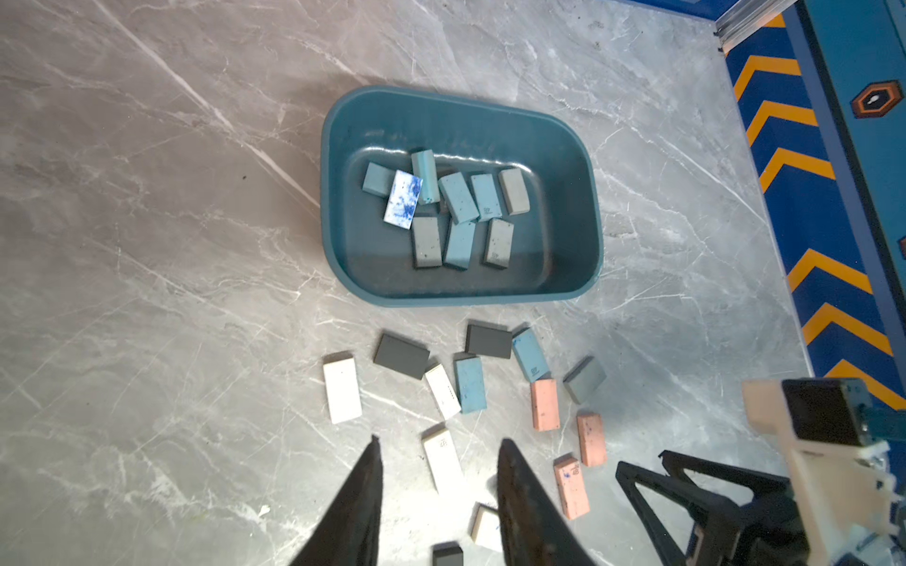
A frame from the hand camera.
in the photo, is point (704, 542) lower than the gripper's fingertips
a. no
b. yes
b.
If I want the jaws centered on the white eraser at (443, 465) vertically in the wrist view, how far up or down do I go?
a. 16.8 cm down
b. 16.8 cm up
a.
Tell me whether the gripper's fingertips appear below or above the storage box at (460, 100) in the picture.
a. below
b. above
a.
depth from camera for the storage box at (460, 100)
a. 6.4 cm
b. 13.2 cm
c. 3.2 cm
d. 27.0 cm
d.
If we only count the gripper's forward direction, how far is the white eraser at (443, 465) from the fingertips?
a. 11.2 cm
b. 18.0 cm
a.
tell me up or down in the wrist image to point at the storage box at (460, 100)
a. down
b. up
b.
